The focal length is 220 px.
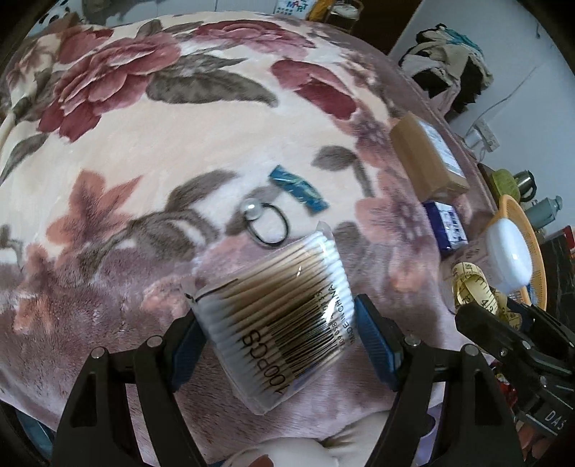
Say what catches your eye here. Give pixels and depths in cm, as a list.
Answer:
- cotton swab pack [277,316]: 9.0 cm

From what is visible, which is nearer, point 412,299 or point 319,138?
point 412,299

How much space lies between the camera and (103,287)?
18.0 centimetres

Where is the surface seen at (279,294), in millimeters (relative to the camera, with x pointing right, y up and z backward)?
(-3, -23, -92)

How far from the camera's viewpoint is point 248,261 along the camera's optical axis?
0.233 metres

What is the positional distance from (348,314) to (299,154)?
24.7 centimetres

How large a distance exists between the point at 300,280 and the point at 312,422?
19.3 centimetres

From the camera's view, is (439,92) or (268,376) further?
(439,92)

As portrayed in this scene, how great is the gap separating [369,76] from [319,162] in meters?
0.425

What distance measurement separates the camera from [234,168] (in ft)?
0.847

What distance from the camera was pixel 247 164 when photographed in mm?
265

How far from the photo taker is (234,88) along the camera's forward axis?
1.062ft

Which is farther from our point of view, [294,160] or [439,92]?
[439,92]

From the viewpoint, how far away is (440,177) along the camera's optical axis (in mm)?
291

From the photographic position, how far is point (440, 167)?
28.9 centimetres

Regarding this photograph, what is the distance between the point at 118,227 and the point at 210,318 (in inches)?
8.26

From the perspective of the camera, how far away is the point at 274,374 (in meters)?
0.088

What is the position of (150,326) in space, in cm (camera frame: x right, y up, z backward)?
(-14.3, -9.1, -18.7)
